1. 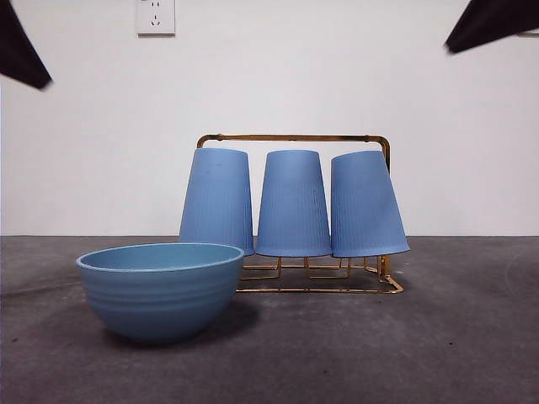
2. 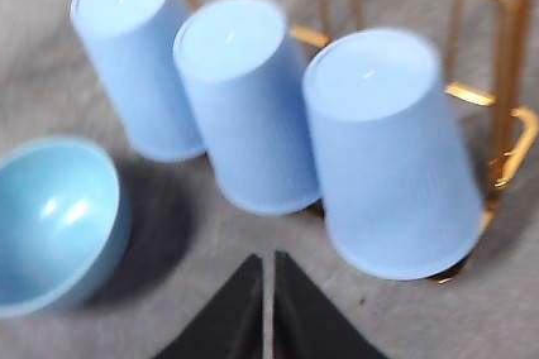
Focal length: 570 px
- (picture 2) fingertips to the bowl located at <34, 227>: 12.9 in.
